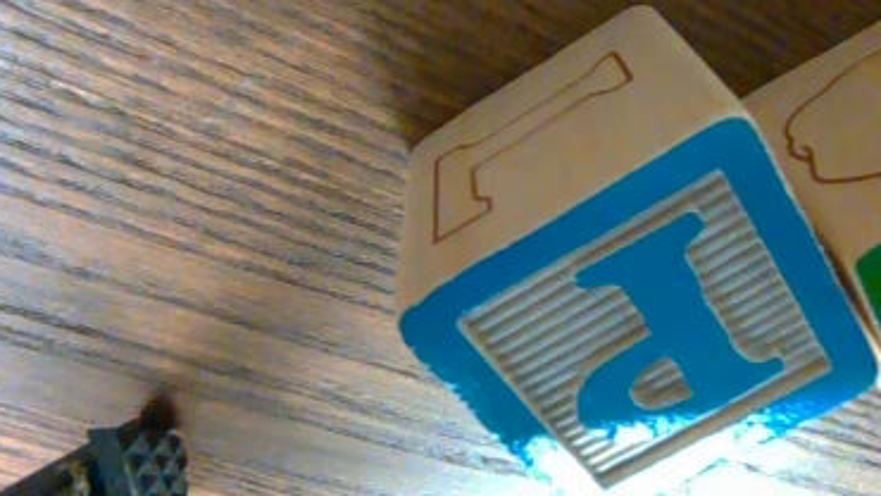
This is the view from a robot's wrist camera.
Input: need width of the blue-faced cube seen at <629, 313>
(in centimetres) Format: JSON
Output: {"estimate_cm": 2.9}
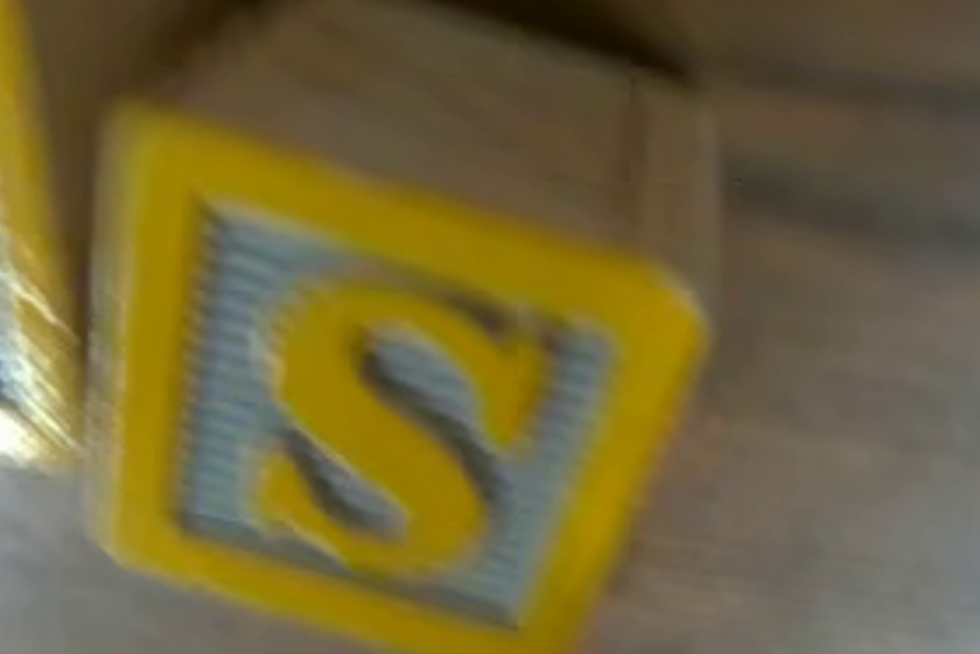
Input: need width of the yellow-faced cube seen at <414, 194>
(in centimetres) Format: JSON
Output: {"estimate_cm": 3.2}
